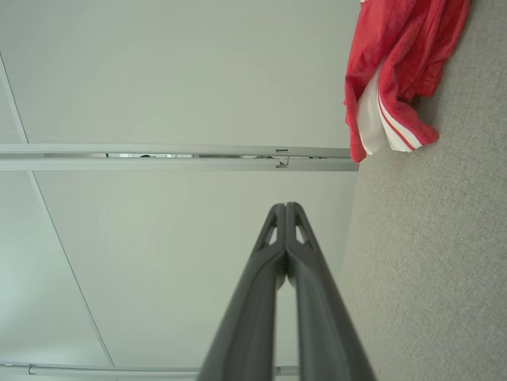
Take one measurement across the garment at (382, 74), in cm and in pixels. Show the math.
Real size ≈ 7.4 cm
Edge pixels: (347, 67), (437, 86)
Apparent size = sqrt((437 - 347)^2 + (86 - 67)^2) = 92 px
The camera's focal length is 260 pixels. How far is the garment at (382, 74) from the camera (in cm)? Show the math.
Distance = focal length * real size / apparent size = 260 * 7.4 / 92 = 20.9 cm
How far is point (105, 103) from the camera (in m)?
0.69
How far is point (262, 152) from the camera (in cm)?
75.7
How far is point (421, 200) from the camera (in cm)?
22.1
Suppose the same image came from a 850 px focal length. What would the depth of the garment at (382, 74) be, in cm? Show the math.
Distance = focal length * real size / apparent size = 850 * 7.4 / 92 = 68.4 cm
